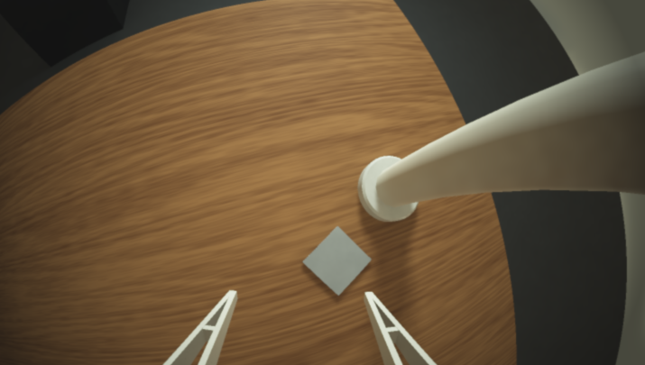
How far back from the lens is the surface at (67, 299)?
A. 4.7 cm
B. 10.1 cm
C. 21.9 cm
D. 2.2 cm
C

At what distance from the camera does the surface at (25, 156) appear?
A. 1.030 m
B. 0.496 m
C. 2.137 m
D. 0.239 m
D

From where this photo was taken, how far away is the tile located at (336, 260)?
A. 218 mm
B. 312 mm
B

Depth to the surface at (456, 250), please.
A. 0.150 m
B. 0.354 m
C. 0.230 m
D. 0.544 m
B

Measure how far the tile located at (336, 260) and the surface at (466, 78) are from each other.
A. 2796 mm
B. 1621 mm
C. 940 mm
B

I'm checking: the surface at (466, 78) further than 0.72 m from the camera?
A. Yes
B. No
A

